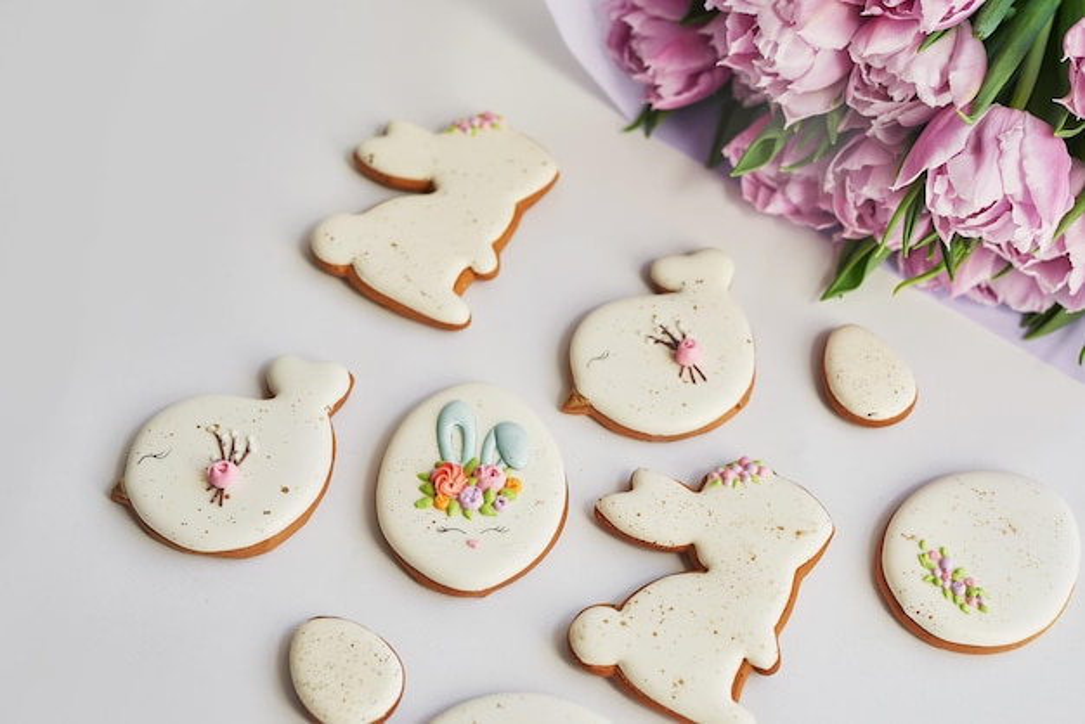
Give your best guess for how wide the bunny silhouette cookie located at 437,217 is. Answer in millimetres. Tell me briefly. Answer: Width-wise, the bunny silhouette cookie located at 437,217 comes in at 69 mm.
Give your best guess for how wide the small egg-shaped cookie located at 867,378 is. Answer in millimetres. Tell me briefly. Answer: Width-wise, the small egg-shaped cookie located at 867,378 comes in at 30 mm.
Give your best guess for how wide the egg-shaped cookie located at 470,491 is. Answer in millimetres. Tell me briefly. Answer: Width-wise, the egg-shaped cookie located at 470,491 comes in at 64 mm.
